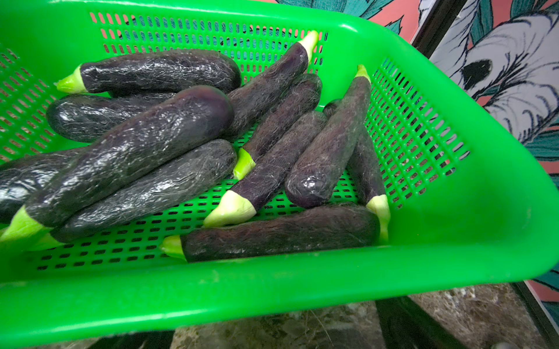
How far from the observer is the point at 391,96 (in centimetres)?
19.7

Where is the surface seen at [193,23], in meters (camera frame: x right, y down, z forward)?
(-0.085, -0.149, 0.200)

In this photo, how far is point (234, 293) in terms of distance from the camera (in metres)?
0.062

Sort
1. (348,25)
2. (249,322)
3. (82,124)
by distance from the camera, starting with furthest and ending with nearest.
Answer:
1. (348,25)
2. (82,124)
3. (249,322)

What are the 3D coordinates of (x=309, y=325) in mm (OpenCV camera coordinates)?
(23, 98, 141)

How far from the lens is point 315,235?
0.134 meters

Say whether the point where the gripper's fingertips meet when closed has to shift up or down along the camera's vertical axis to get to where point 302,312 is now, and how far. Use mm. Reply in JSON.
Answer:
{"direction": "down", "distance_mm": 41}

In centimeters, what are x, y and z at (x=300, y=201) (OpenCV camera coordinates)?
(1.9, 1.7, 15.8)

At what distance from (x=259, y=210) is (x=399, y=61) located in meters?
0.193

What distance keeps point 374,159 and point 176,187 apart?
0.582 ft

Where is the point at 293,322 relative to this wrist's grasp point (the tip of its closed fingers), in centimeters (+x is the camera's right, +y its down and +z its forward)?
(1.2, 4.6, 4.6)

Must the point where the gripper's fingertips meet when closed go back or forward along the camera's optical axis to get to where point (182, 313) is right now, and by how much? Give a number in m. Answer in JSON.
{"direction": "back", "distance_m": 0.037}

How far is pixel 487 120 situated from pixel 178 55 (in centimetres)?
25.1

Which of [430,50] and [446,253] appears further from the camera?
[430,50]

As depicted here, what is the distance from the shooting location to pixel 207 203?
0.167 m

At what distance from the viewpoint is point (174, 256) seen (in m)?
0.136

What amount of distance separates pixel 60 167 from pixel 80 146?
0.282 feet

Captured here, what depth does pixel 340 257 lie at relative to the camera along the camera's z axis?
74 mm

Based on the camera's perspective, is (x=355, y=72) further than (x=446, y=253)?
Yes

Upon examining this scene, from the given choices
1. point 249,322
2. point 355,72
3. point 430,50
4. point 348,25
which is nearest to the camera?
point 249,322

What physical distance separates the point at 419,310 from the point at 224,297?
71 mm

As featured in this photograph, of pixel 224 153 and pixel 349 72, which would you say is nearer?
pixel 224 153

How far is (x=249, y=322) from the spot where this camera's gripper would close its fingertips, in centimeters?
6.4

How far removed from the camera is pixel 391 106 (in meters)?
0.196

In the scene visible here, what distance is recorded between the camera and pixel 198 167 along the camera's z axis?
14.8cm

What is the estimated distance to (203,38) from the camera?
0.209 meters

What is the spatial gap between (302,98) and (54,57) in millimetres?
240
